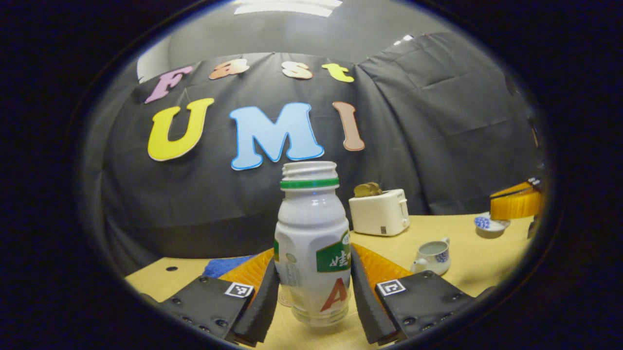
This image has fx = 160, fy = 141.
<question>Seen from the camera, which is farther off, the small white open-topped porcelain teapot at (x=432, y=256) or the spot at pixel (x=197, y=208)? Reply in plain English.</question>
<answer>Of the small white open-topped porcelain teapot at (x=432, y=256) and the spot at pixel (x=197, y=208), the camera is farther from the spot at pixel (x=197, y=208).</answer>
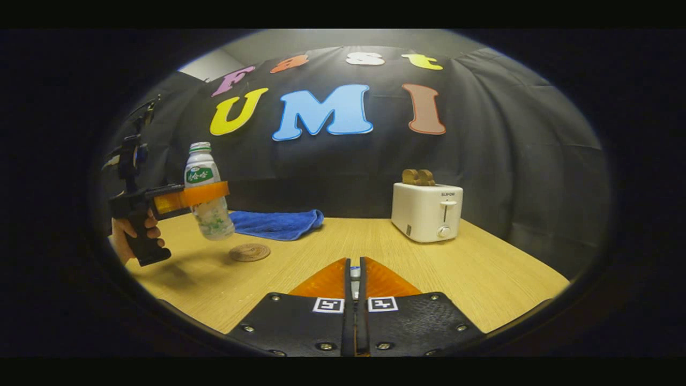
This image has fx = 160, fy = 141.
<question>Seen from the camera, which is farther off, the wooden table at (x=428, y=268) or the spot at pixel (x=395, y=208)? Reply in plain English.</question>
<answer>Of the wooden table at (x=428, y=268) and the spot at pixel (x=395, y=208), the camera is farther from the spot at pixel (x=395, y=208).</answer>
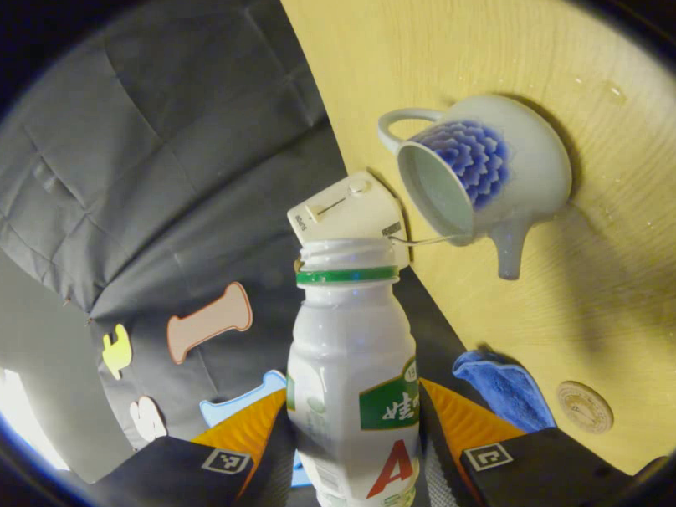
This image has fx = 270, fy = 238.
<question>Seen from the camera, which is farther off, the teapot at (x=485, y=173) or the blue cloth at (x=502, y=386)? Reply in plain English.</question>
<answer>Of the teapot at (x=485, y=173) and the blue cloth at (x=502, y=386), the camera is farther from the blue cloth.</answer>
